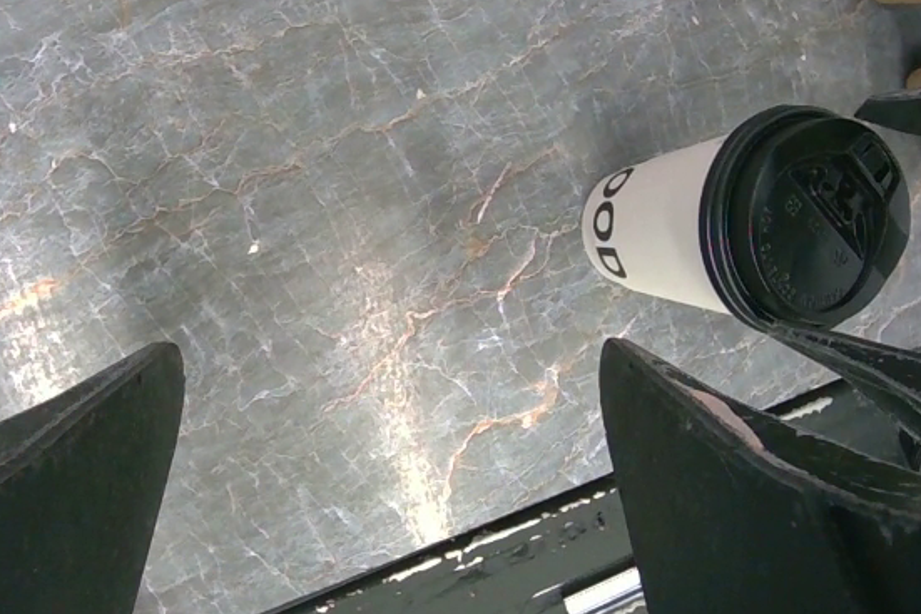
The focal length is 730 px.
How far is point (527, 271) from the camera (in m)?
0.364
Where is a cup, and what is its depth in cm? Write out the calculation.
Position in the image: (747, 228)
Opposite edges: (740, 318), (750, 117)
Size in pixels = sqrt((750 - 740)**2 + (318 - 117)**2) = 201 px
Actual size ~ 7.5 cm
Depth = focal length * actual size / size in pixels = 730 * 7.5 / 201 = 27.2 cm
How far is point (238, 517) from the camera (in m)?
0.321
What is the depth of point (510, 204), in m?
0.360
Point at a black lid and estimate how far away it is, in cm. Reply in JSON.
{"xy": [806, 220], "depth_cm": 26.4}
